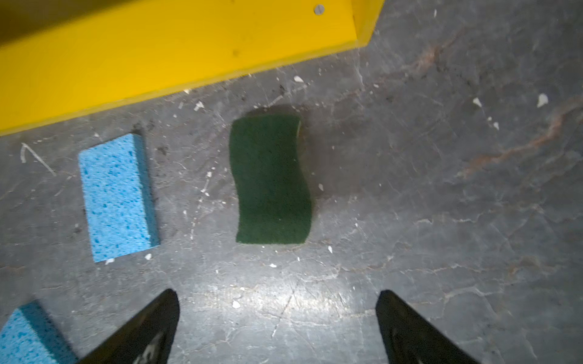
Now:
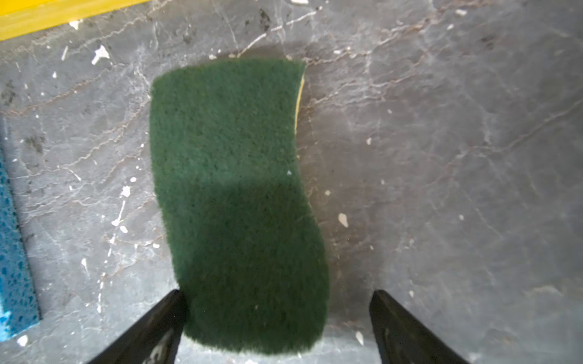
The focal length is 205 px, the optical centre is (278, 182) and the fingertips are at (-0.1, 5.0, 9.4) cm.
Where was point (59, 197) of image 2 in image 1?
[173, 178]
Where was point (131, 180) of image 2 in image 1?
[212, 168]
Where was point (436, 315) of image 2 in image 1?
[369, 236]
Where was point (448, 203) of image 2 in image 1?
[373, 178]
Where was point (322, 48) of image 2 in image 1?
[309, 103]
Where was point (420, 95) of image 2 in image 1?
[358, 124]
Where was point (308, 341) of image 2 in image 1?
[303, 237]
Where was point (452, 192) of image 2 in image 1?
[375, 172]
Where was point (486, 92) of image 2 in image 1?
[390, 123]
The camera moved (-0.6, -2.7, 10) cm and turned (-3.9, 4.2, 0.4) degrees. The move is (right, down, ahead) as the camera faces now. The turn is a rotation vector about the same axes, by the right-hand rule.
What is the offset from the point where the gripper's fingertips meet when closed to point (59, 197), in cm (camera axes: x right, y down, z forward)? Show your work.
In image 1: (173, 178)
Lens distortion: small
With the camera's turn undone = (173, 178) rotated by (3.9, -4.2, -0.4) degrees = (153, 164)
Shift in x = 153 - 59 = 94 px
Pixels from centre = 153 - 278 = -125 px
Depth = (focal length * move right - pixels from centre * move ahead) / shift = (205 * (-0.6) - (-125) * 10) / 94 = (-123 - (-1250)) / 94 = 1127 / 94 = 12.0 cm
Right of the camera = (x - centre x) * depth / focal length = (59 - 278) * 12.0 / 205 = -12.8 cm
Down from the camera = (y - centre y) * depth / focal length = (197 - 182) * 12.0 / 205 = 0.9 cm
Offset = (right, down, depth) - fingertips = (-12.8, 0.9, 12.0) - (-0.1, 5.0, 9.4) = (-12.7, -4.1, 2.6) cm
Between the fingers? no
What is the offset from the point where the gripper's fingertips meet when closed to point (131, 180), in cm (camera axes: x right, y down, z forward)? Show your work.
In image 1: (212, 168)
Lens distortion: small
With the camera's turn undone = (212, 168) rotated by (3.9, -4.2, -0.4) degrees = (194, 154)
Shift in x = 194 - 131 = 63 px
Pixels from centre = 194 - 278 = -84 px
Depth = (focal length * move right - pixels from centre * move ahead) / shift = (205 * (-0.6) - (-84) * 10) / 63 = (-123 - (-840)) / 63 = 717 / 63 = 11.4 cm
Right of the camera = (x - centre x) * depth / focal length = (131 - 278) * 11.4 / 205 = -8.2 cm
Down from the camera = (y - centre y) * depth / focal length = (180 - 182) * 11.4 / 205 = -0.1 cm
Offset = (right, down, depth) - fingertips = (-8.2, -0.1, 11.4) - (-0.1, 5.0, 9.4) = (-8.1, -5.1, 2.0) cm
Between the fingers? no
